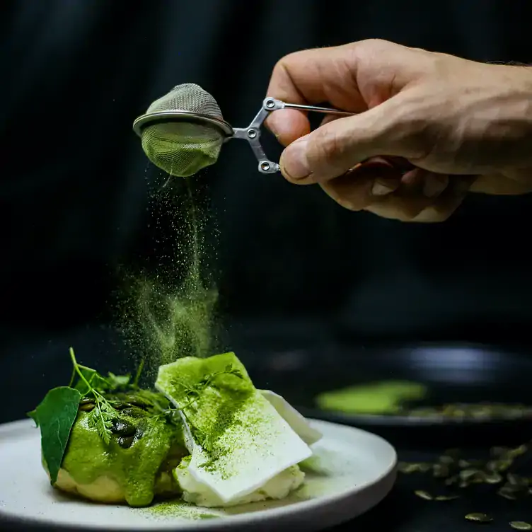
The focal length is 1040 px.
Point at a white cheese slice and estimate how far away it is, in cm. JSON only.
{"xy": [239, 438], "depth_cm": 47.3}
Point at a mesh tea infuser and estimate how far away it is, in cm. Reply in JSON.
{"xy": [201, 130], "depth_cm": 53.0}
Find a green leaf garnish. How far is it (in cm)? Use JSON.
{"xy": [56, 424], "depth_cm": 47.4}
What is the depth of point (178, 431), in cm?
48.5
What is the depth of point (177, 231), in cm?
54.7
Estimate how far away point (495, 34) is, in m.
0.707
